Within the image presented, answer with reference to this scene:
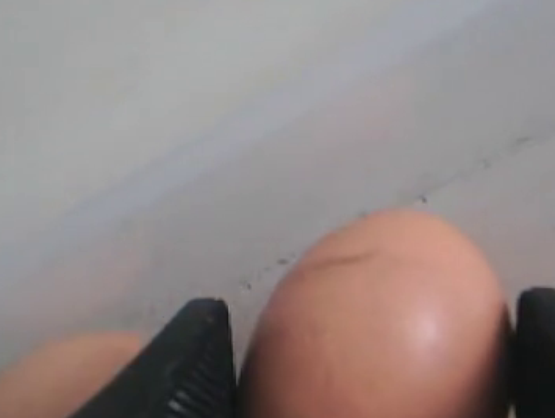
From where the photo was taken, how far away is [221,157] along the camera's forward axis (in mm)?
189

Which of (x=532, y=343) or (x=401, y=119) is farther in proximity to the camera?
(x=401, y=119)

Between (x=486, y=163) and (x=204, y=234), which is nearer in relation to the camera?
(x=486, y=163)

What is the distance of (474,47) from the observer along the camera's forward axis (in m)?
0.153

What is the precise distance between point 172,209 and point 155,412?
110 millimetres

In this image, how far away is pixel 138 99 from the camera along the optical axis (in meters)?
0.206

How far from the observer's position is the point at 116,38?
0.698 feet

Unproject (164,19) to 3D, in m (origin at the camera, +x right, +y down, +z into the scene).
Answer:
(-0.030, -0.050, 0.204)

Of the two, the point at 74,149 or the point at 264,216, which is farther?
the point at 74,149

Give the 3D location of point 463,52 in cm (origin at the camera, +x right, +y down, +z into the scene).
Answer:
(3.8, -3.2, 15.4)

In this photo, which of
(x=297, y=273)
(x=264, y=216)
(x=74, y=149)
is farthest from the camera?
(x=74, y=149)

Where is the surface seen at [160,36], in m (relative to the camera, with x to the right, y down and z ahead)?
(-0.031, -0.045, 0.204)

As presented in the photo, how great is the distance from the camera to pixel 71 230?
0.215m

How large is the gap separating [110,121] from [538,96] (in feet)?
0.382

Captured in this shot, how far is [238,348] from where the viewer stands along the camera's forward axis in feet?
0.588

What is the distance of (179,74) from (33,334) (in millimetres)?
80

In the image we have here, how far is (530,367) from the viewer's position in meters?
0.108

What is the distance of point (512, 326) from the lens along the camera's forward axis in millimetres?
122

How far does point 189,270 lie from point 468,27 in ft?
0.286

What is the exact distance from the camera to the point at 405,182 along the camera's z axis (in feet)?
0.521

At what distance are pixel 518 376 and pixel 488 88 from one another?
0.198 feet

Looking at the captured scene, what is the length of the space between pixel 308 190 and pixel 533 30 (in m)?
0.060

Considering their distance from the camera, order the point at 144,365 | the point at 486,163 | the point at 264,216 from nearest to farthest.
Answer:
the point at 144,365, the point at 486,163, the point at 264,216
